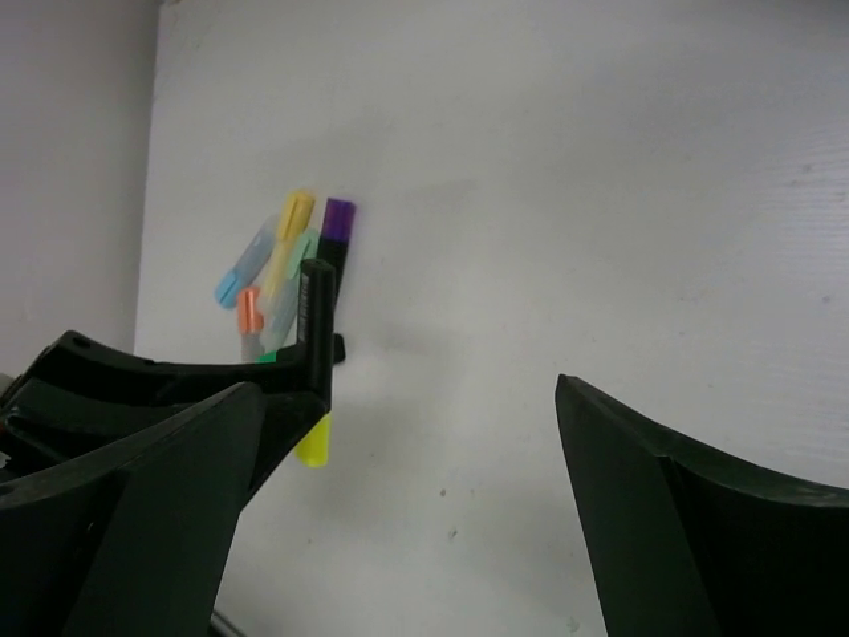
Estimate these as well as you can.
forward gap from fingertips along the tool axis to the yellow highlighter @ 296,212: 0.28 m.
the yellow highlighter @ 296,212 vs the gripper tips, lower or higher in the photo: Higher.
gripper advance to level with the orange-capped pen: 0.23 m.
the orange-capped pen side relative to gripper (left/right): Left.
